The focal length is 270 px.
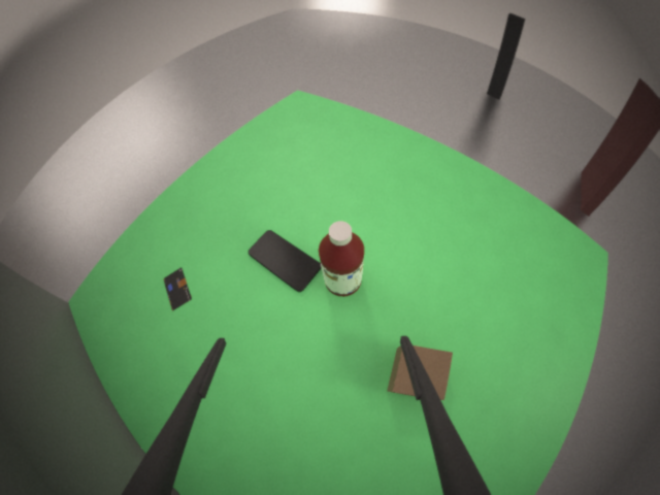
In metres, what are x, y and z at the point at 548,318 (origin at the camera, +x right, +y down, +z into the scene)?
(0.448, 0.145, 0.412)

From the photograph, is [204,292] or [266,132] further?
[266,132]

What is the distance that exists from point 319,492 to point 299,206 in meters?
0.558

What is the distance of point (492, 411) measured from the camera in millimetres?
346

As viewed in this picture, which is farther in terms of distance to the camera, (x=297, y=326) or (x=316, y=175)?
(x=316, y=175)

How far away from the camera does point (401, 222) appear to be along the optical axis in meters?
0.544

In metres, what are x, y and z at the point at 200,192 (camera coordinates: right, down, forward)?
(-0.334, -0.142, 0.630)

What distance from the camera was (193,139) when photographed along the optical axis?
1760mm

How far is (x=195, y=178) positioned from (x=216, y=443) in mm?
635

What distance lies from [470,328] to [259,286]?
40.1 cm

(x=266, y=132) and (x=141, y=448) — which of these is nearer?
(x=141, y=448)

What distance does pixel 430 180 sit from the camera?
59.7cm

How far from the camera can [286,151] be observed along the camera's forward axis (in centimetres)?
67.8

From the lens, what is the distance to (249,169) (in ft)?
2.144

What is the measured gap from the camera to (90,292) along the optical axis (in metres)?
0.506

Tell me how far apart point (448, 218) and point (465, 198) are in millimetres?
82

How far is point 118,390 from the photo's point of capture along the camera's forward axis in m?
0.389
